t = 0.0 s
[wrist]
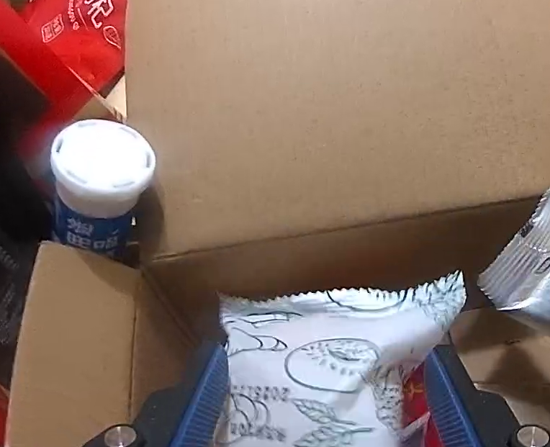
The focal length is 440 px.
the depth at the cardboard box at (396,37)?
approximately 14.8 cm
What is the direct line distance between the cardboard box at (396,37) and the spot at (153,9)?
approximately 9.4 cm
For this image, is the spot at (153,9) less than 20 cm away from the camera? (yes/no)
yes
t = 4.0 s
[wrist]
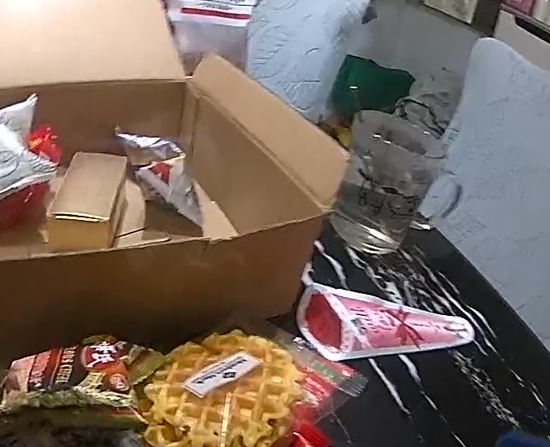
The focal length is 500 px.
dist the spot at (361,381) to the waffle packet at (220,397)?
approximately 12.7 cm
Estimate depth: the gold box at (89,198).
approximately 34.8 cm
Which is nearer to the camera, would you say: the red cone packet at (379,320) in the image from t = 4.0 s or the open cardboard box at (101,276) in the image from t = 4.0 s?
the open cardboard box
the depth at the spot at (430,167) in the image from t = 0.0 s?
approximately 14.5 cm
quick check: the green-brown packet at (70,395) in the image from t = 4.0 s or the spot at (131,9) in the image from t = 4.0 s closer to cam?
the green-brown packet at (70,395) in the image from t = 4.0 s
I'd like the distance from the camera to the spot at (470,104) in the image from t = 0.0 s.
approximately 14.5 cm
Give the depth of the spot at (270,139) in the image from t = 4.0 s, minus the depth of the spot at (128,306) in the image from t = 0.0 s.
23.8 cm
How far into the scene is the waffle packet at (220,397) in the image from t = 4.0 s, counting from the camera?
approximately 23.9 cm
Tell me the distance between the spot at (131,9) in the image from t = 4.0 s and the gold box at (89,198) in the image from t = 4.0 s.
approximately 24.2 cm
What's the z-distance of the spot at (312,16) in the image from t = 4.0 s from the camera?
approximately 81.7 cm
